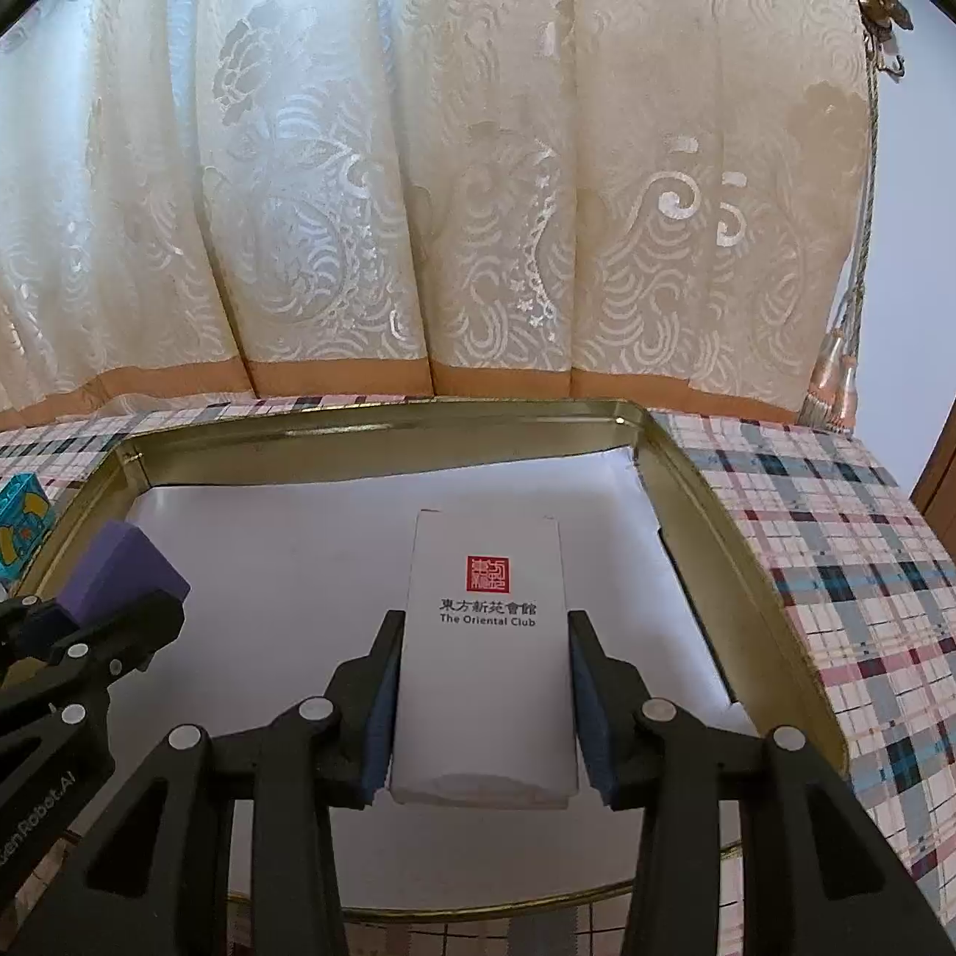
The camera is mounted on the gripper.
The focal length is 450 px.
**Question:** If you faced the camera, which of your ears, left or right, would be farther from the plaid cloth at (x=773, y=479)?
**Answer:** right

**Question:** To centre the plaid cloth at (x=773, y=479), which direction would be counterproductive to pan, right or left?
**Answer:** left

